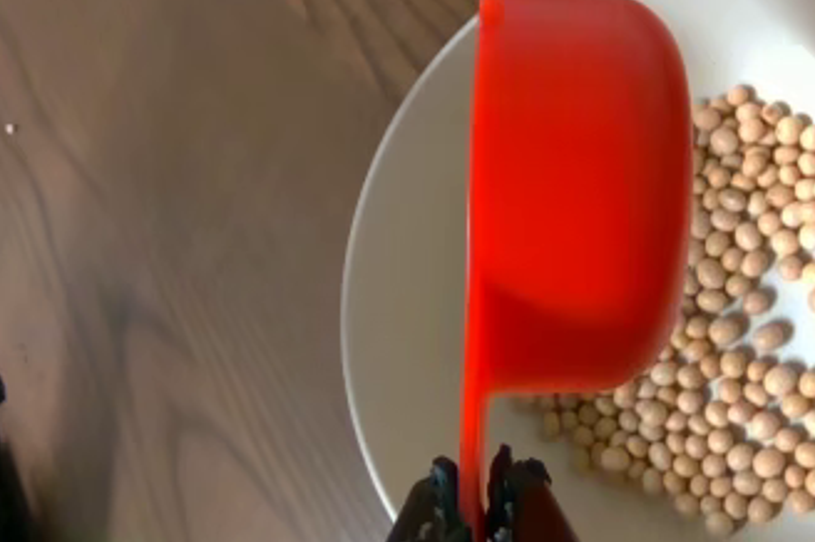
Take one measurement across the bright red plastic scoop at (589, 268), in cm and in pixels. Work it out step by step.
True size ≈ 2.6 cm
Opposite edges: (469, 263), (682, 272)
Size in pixels = √((682 − 469)² + (272 − 263)²) = 213 px
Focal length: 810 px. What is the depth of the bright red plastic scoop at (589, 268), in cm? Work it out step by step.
Distance = focal length × true size / size in pixels = 810 × 2.6 / 213 = 9.9 cm
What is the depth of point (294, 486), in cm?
38.2
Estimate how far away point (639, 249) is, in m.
0.09
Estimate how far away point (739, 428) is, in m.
0.22
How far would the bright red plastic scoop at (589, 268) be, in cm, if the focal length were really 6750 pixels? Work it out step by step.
Distance = focal length × true size / size in pixels = 6750 × 2.6 / 213 = 82.4 cm
